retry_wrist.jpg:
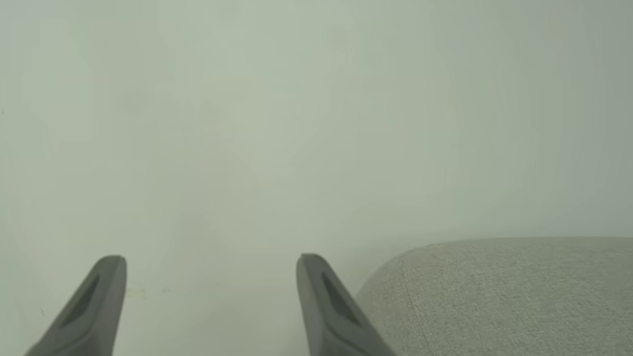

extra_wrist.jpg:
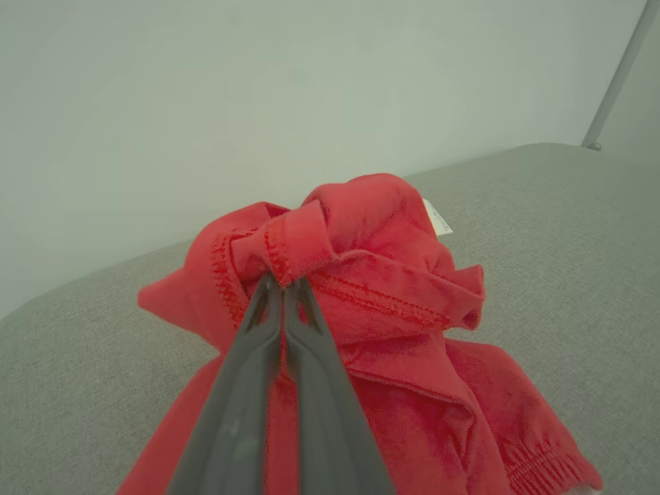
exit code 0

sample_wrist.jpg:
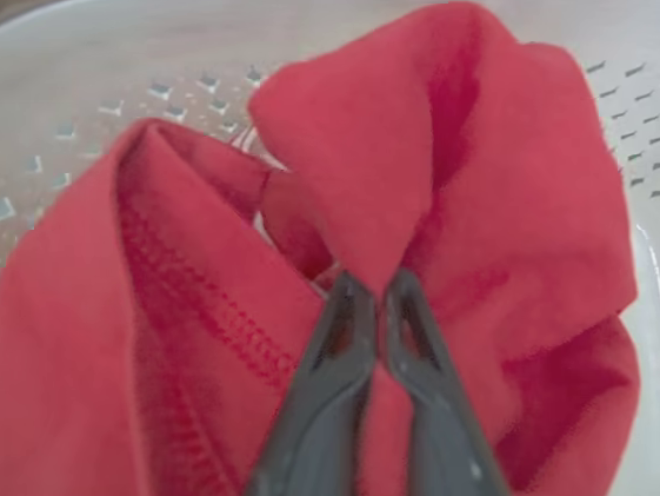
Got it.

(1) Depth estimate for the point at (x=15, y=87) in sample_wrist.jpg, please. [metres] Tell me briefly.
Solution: Depth: 0.157 meters.
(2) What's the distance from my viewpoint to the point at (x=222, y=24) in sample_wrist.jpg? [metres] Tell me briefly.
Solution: It's 0.171 meters away.
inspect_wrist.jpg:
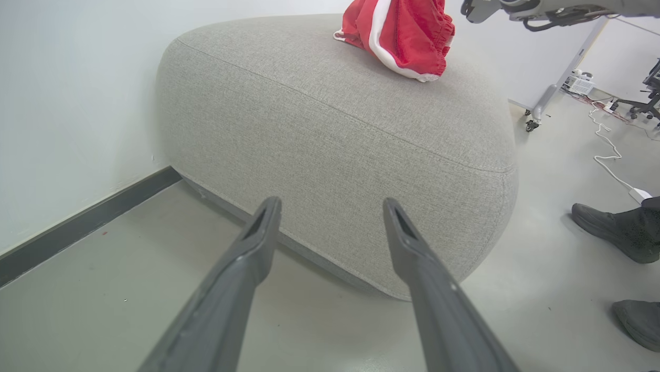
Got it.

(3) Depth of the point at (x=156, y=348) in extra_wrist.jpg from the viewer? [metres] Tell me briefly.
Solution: I'd say 0.212 meters.
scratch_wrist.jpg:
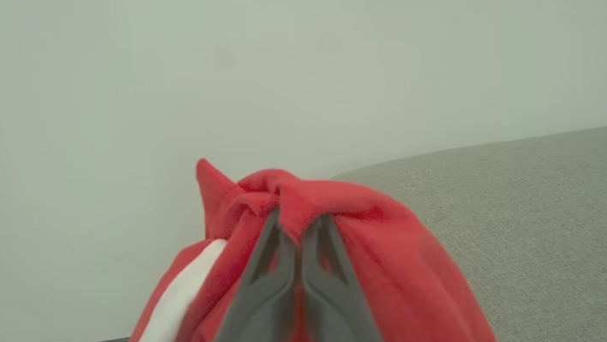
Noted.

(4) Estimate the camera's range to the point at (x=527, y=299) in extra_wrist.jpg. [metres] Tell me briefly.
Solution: I'd estimate 0.281 meters.
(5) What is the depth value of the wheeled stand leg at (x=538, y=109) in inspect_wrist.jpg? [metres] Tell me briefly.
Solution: 1.392 meters, roughly.
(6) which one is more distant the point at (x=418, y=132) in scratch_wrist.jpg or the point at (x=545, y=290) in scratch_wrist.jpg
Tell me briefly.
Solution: The point at (x=418, y=132) in scratch_wrist.jpg, it's more distant.
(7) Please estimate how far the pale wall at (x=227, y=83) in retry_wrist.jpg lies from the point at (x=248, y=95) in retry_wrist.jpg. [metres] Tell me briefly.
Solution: Somewhere around 0.021 meters.
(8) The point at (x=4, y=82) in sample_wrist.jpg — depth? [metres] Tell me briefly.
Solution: I'd estimate 0.154 meters.
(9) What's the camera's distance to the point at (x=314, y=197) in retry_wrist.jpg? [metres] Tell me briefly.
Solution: The point at (x=314, y=197) in retry_wrist.jpg sits about 0.442 meters away.
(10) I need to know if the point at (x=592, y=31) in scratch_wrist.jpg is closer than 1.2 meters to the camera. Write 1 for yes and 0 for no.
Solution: 1
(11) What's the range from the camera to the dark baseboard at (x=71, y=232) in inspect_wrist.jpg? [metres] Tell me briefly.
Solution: Depth: 0.418 meters.
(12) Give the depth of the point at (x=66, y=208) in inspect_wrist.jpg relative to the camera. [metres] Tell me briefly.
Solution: Its depth is about 0.404 meters.
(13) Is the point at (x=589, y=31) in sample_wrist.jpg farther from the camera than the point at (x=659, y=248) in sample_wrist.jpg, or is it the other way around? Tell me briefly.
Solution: The point at (x=659, y=248) in sample_wrist.jpg.
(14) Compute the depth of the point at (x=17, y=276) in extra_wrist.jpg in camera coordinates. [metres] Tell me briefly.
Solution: Approximately 0.321 meters.
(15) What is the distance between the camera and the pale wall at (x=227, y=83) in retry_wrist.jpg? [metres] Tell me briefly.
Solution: Around 0.402 meters.
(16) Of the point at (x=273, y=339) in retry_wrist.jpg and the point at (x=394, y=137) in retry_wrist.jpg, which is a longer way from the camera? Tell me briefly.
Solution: The point at (x=273, y=339) in retry_wrist.jpg is more distant.
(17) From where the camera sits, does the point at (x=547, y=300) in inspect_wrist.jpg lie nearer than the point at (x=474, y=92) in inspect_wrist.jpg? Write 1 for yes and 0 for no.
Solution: 0
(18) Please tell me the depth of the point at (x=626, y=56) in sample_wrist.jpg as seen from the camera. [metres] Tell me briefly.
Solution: Approximately 0.197 meters.
